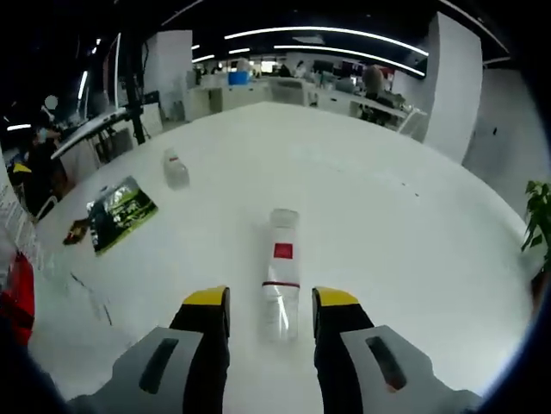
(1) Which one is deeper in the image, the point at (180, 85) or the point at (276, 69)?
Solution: point at (276, 69)
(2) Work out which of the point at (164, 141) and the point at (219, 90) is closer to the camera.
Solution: point at (164, 141)
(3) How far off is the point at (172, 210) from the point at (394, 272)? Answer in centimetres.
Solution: 28.2
